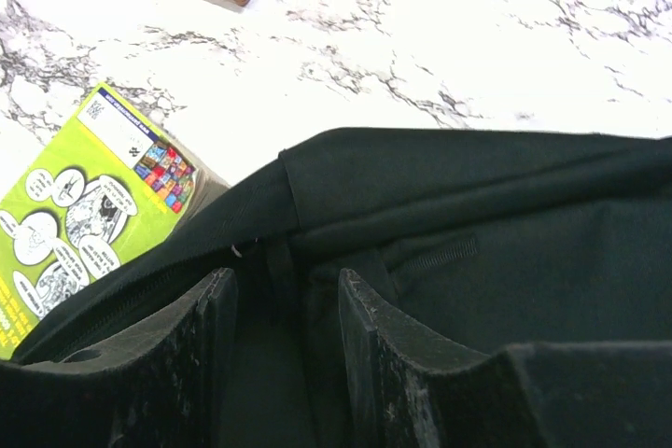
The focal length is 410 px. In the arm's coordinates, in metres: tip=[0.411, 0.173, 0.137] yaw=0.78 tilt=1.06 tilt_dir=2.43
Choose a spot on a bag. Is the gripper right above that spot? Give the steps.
Bag: at (509, 243)
Where the gripper would land: (305, 284)
Offset right in the image ~ 0.103 m
Offset up in the image ~ 0.020 m
Image right, in the arm's axes = (cos(yaw), sin(yaw)) = (cos(0.78), sin(0.78)) = (0.711, 0.703)
Image up, in the arm's axes = (-sin(yaw), cos(yaw)) = (-0.703, 0.711)
Move = offset right * image right + offset up * image up = 0.103 * (0.711, 0.703) + 0.020 * (-0.703, 0.711) = (0.059, 0.087) m
New position = tip + move = (0.411, 0.173) + (0.059, 0.087) = (0.470, 0.260) m
Distance to move = sqrt(0.059**2 + 0.087**2) = 0.105 m
Lined up (within 0.02 m)? 0.105 >= 0.02, so no
